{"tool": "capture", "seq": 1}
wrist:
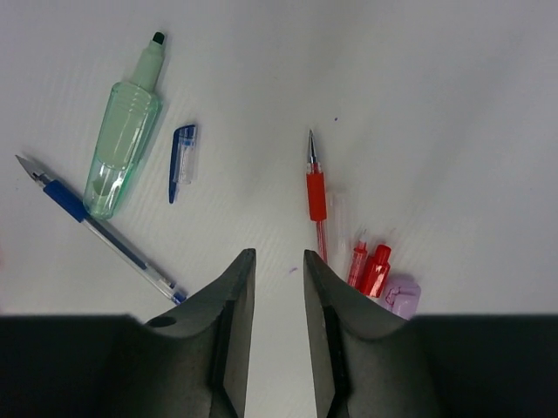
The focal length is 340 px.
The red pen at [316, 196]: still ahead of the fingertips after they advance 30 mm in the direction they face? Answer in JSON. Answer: {"value": true}
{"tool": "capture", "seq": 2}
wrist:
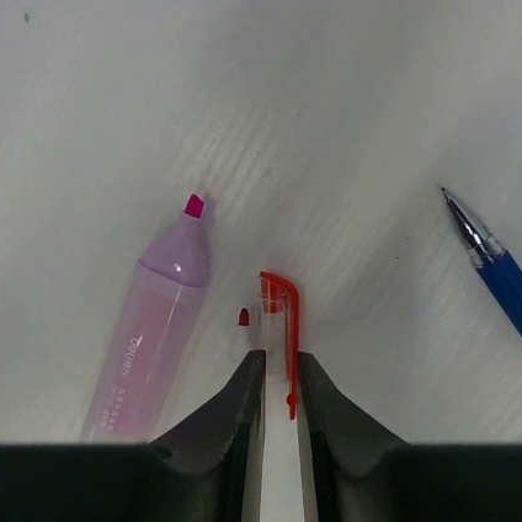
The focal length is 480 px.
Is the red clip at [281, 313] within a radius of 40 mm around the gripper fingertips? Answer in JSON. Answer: {"value": true}
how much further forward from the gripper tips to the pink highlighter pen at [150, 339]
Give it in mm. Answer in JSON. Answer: {"value_mm": 10}
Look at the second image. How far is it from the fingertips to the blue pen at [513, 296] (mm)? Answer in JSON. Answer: {"value_mm": 72}
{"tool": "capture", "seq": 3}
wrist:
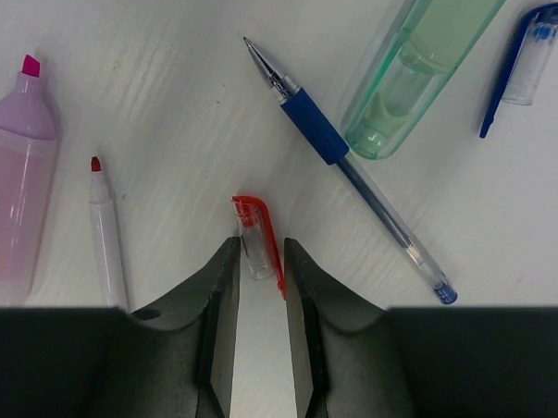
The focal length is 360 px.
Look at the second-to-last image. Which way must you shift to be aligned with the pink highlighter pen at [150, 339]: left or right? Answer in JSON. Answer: {"value": "left"}
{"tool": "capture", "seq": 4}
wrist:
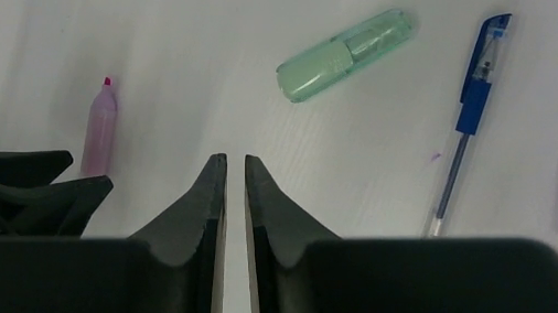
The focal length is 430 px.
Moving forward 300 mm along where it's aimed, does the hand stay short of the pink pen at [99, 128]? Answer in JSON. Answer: {"value": false}
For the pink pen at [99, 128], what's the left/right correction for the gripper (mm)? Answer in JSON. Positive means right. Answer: {"right_mm": -113}
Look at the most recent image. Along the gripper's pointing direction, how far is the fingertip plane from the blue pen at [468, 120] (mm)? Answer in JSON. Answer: {"value_mm": 61}
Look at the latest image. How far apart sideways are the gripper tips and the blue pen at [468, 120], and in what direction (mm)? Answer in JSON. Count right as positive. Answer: {"right_mm": 124}
